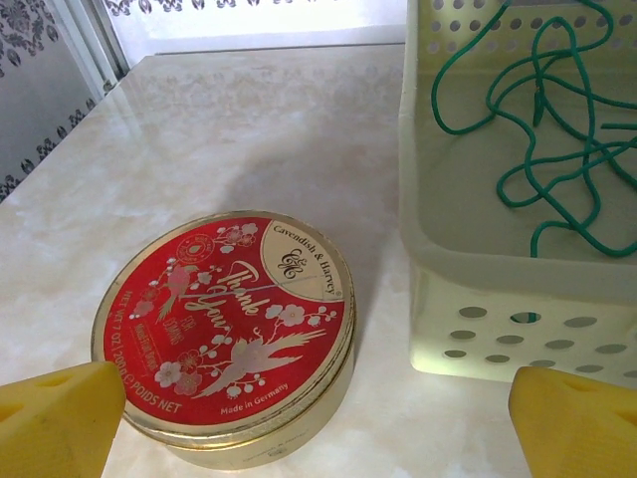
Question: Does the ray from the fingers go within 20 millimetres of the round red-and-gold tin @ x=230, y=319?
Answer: nope

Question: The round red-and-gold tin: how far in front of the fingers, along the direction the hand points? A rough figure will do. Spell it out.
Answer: forty-five millimetres

